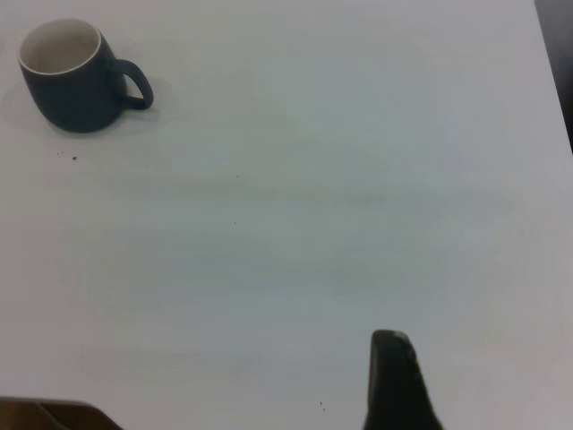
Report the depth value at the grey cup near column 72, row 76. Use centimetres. Looks like 52.0 cm.
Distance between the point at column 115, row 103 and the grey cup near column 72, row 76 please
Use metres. Roughly 0.065 m.
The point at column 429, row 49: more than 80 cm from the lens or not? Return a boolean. false
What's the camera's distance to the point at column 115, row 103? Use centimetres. It's about 58.0 cm away.
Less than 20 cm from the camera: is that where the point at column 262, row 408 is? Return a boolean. false
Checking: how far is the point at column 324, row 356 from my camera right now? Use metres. Maybe 0.465 m.
